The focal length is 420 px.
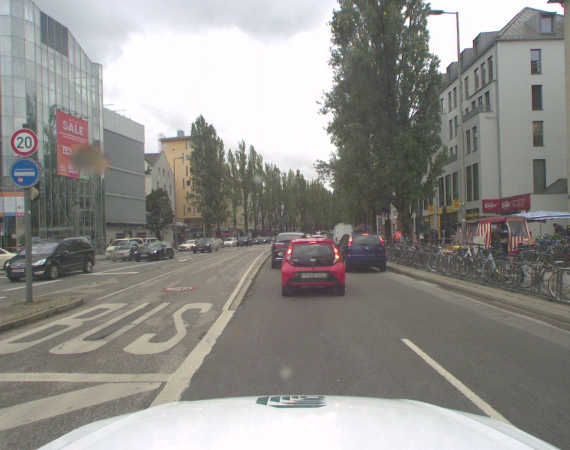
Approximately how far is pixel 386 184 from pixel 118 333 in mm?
31197

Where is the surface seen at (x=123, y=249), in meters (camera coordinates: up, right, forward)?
(-1.91, -12.56, 32.72)

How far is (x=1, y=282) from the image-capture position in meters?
17.3

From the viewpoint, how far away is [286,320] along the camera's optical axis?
7.64 meters

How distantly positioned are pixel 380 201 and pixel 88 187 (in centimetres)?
3302

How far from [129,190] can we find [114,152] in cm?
648

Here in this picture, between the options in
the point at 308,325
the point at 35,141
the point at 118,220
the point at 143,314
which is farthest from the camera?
the point at 118,220

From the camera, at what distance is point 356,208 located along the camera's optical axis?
66040 mm

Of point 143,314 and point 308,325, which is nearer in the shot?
point 308,325

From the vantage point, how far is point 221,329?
22.5ft

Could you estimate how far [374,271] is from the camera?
17256 mm

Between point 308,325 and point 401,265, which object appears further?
point 401,265

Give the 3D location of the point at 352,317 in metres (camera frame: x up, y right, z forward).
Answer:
(-1.69, 1.23, 7.69)

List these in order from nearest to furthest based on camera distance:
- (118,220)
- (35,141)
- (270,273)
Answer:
(35,141), (270,273), (118,220)

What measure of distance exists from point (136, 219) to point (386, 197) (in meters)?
44.1

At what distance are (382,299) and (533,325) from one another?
3520 millimetres

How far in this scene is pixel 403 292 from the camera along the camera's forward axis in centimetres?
1098

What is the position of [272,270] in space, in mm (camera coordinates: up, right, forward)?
(-1950, -537, 18185)

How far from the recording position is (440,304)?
8995 millimetres

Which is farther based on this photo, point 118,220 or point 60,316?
point 118,220

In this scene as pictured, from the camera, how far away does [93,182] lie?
49611mm

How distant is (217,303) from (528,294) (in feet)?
23.0

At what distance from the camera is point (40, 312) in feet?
25.9
